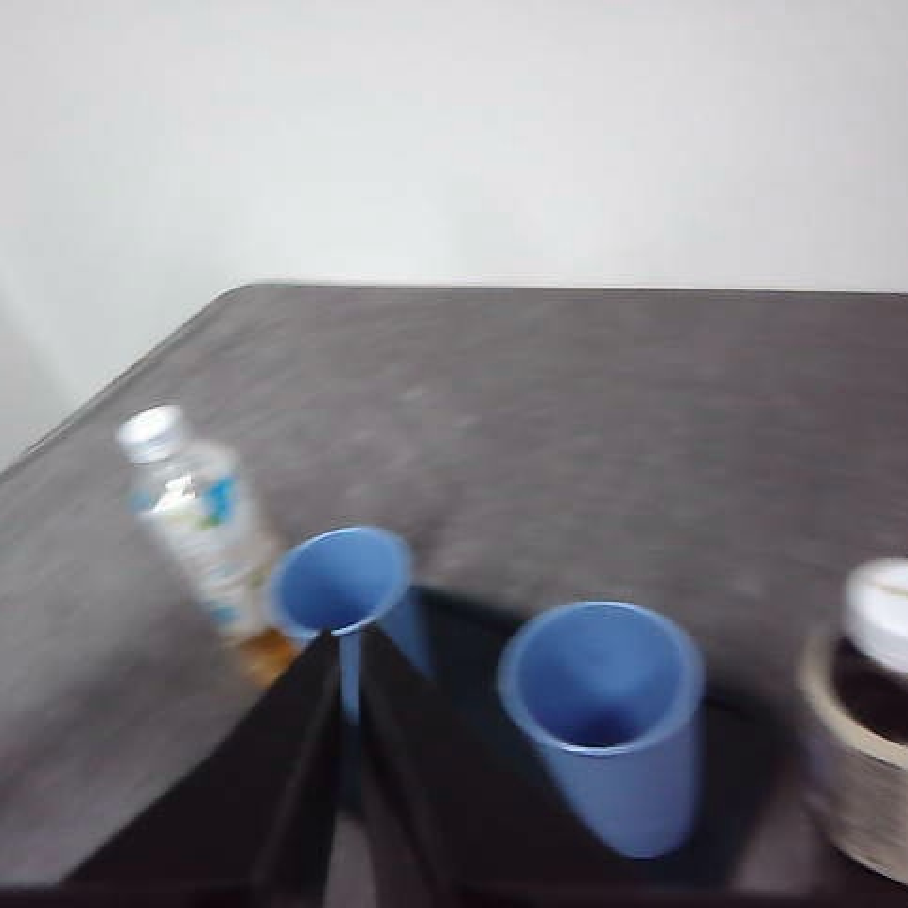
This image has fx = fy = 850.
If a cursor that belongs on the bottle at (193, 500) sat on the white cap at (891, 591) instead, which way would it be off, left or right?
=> right
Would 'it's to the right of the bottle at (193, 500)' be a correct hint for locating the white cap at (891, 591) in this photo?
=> yes
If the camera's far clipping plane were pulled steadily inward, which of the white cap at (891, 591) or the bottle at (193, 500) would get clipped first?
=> the bottle
